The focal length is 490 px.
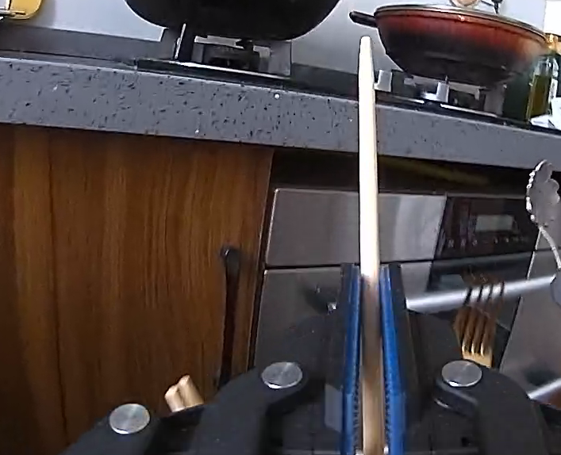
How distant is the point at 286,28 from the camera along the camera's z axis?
24.97 inches

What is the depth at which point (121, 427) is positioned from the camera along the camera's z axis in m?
0.073

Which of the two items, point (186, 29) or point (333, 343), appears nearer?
point (333, 343)

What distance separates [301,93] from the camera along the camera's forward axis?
1.236ft

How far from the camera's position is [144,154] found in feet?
1.219

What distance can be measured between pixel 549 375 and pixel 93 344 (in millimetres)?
733

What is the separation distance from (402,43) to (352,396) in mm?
809

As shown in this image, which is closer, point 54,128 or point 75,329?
point 54,128

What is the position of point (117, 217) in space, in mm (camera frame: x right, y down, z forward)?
(-132, -5, 380)

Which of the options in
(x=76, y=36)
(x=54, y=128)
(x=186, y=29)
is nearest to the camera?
(x=54, y=128)

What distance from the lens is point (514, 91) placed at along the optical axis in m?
1.053

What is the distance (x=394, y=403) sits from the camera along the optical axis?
76mm

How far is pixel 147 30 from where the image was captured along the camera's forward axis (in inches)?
33.46

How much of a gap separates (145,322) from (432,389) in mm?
374

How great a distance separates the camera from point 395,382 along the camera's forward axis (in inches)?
3.12

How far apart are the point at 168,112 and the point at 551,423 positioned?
0.321 meters

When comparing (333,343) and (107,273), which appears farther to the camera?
(107,273)

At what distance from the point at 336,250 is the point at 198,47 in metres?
0.339

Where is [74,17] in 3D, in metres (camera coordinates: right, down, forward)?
(-0.397, -0.366, 0.787)

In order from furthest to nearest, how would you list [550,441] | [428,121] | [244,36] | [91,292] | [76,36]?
[76,36], [244,36], [428,121], [91,292], [550,441]

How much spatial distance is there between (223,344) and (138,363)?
0.272 ft

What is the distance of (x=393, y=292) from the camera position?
10.6 centimetres

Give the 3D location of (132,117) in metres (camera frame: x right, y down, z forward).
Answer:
(-0.107, -0.075, 0.332)
